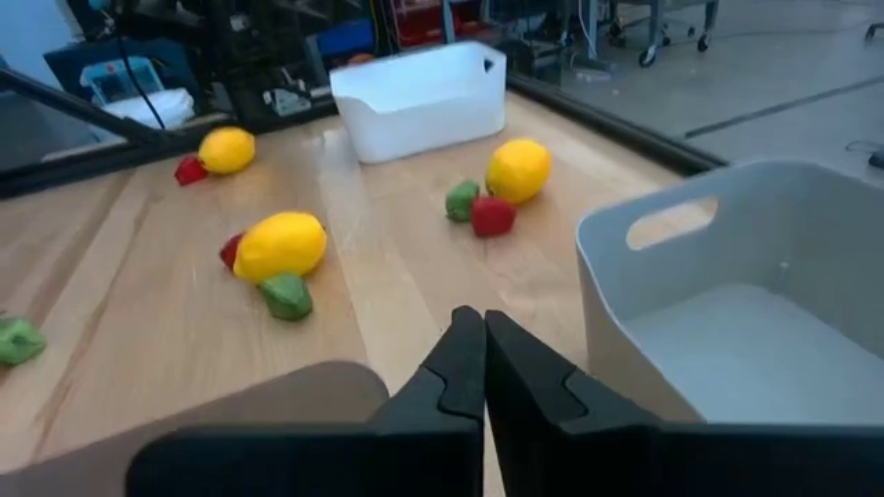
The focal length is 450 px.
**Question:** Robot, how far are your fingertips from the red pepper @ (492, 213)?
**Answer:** 24.3 centimeters

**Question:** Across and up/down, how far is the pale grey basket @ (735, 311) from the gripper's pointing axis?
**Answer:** Right 15.3 centimeters / down 6.5 centimeters

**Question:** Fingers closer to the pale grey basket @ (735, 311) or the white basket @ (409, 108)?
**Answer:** The pale grey basket

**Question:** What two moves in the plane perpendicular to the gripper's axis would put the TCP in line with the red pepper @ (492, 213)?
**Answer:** Right 2.5 centimeters / down 3.9 centimeters

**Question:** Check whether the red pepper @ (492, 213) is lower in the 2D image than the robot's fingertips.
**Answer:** No

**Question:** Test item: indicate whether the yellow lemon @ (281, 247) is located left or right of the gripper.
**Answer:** Left

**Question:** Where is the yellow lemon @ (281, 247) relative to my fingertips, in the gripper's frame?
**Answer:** Left 13.0 centimeters / down 5.7 centimeters / forward 20.9 centimeters

